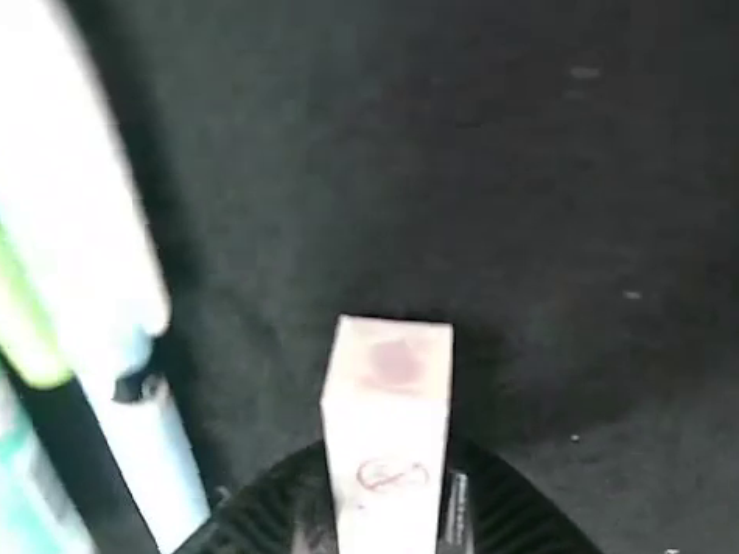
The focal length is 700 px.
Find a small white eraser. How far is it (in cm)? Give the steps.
Position in the image: (386, 459)
Edges: (327, 457), (443, 467)
Size in the image = √((443 − 327)² + (467 − 457)²) = 116 px
True size ≈ 1.8 cm
Distance from the camera = focal length × true size / size in the image = 700 × 1.8 / 116 = 10.9 cm
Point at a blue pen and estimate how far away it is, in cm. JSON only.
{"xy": [66, 203], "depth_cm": 8.3}
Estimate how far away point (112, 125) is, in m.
0.078
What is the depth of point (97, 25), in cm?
7.0
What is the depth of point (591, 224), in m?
0.087
